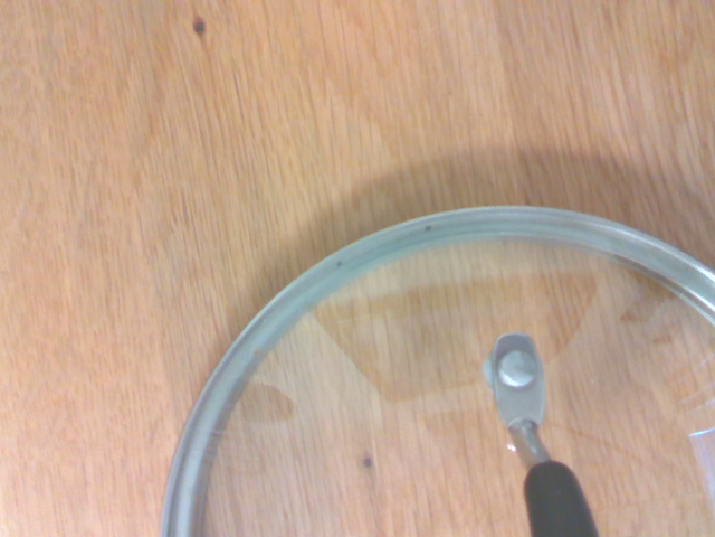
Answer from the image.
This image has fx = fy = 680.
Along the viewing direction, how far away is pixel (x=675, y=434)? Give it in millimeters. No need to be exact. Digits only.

182

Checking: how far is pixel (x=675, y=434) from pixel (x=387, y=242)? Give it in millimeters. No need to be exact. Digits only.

93

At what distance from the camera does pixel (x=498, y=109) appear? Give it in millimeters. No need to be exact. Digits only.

183

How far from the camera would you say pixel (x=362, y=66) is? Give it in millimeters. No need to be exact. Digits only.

184

